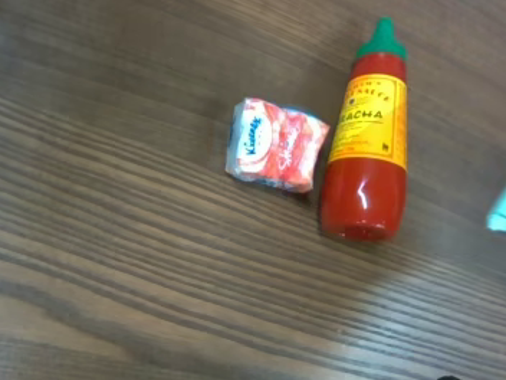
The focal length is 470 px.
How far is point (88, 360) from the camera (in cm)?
32.3
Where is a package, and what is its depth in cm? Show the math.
Pixel: (279, 134)
Opposite edges: (231, 134), (316, 158)
Apparent size = sqrt((316 - 231)^2 + (158 - 134)^2) = 88 px
True size ≈ 6.5 cm
Distance from the camera = focal length * true size / apparent size = 470 * 6.5 / 88 = 34.7 cm
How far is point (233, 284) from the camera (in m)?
0.36
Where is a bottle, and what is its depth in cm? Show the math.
Pixel: (361, 206)
Opposite edges: (354, 240), (397, 41)
Apparent size = sqrt((397 - 354)^2 + (240 - 41)^2) = 204 px
True size ≈ 15.7 cm
Distance from the camera = focal length * true size / apparent size = 470 * 15.7 / 204 = 36.2 cm
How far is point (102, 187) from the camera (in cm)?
32.6
